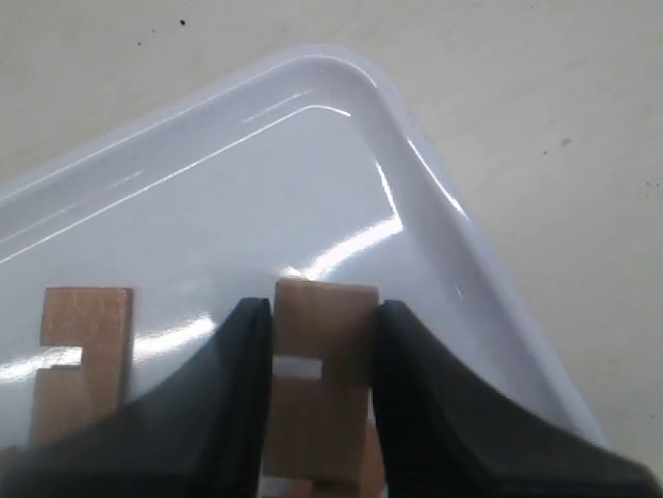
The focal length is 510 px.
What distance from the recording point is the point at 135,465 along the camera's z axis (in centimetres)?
5.4

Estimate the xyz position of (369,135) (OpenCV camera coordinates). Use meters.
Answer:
(0.015, -0.033, 0.187)

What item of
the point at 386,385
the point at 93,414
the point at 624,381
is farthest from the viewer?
the point at 624,381

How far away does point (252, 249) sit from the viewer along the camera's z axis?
0.587 feet

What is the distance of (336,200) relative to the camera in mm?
184

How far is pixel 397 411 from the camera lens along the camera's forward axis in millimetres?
92

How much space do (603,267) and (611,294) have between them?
0.010 metres

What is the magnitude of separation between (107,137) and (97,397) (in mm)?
87

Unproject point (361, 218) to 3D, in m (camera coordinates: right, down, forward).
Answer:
(0.011, -0.003, 0.184)

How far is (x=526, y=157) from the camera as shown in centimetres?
19.1

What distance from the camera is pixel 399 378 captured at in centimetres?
9.0

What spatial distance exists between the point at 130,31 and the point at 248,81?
4.6 cm

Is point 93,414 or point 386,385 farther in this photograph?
point 93,414

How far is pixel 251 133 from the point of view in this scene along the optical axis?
7.23 inches

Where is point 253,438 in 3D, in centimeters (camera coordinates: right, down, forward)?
(-1.4, 3.9, 9.4)

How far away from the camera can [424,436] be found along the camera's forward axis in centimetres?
7.2

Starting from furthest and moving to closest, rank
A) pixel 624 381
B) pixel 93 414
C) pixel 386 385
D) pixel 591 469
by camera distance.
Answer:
pixel 624 381
pixel 93 414
pixel 386 385
pixel 591 469

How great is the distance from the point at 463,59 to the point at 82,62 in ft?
0.457

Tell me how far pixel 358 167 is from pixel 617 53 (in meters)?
0.112

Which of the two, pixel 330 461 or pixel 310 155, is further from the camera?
pixel 310 155

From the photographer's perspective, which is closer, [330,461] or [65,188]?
[330,461]

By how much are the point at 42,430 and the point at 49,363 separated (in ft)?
0.067

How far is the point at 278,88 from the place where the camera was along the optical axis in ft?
0.613
